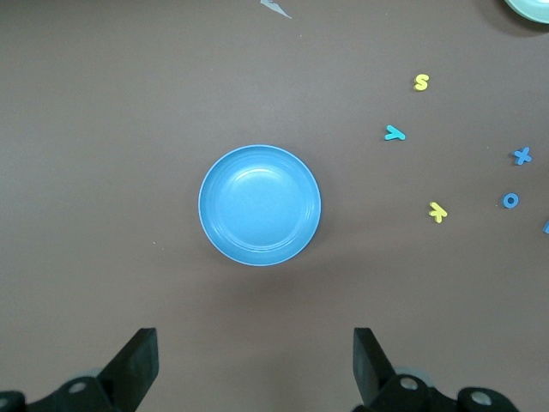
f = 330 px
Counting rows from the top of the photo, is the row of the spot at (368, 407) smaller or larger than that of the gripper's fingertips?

larger

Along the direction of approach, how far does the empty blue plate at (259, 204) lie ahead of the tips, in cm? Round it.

around 39 cm

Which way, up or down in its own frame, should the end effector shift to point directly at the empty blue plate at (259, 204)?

up

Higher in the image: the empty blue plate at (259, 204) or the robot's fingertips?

the empty blue plate at (259, 204)

